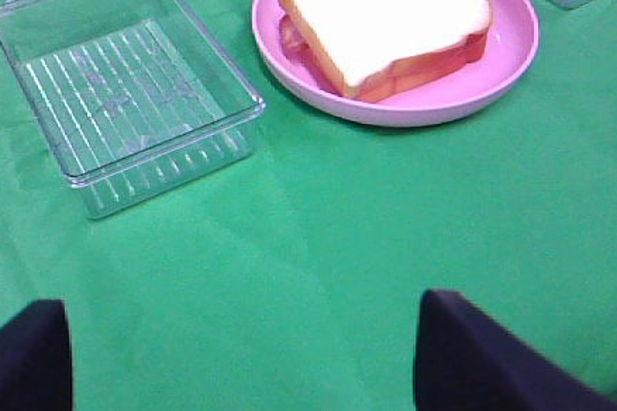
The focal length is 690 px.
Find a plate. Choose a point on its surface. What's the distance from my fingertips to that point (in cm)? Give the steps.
Where the fingertips would meet: pixel (237, 342), depth ≈ 12.1 cm
Plate: pixel (455, 96), depth ≈ 50.0 cm
Ahead = object depth - fingertip depth = 50.0 - 12.1 = 37.9 cm
Right of the fingertips ≈ 15.6 cm
Down from the fingertips ≈ -7.8 cm
Total distance = sqrt(ahead^2 + right^2 + down^2) = sqrt(37.9^2 + 15.6^2 + (-7.8)^2) = 41.7 cm
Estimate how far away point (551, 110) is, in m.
0.497
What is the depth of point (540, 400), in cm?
8.3
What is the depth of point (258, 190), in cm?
45.6
